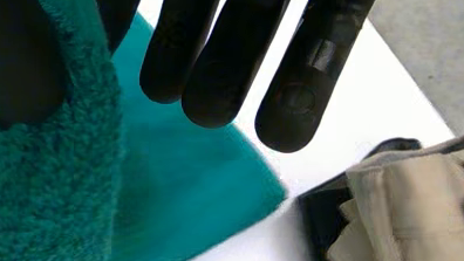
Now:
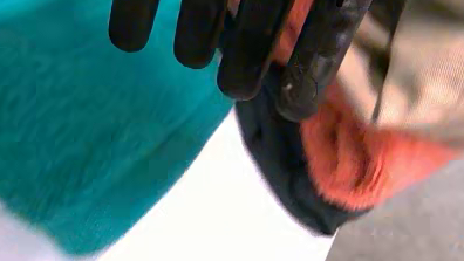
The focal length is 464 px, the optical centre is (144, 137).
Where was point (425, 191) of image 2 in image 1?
out of view
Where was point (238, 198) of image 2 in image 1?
out of view
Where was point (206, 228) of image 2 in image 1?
out of view
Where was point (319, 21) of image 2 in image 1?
on the gripper
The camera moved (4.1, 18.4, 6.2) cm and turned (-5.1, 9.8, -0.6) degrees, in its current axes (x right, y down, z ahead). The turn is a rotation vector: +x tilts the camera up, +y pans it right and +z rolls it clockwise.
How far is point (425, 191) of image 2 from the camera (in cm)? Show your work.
Same point in image 1: out of view, so can't triangulate
Depth ≈ 67.1 cm
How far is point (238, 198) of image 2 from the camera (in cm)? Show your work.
Same point in image 1: out of view, so can't triangulate
Depth ≈ 24.1 cm
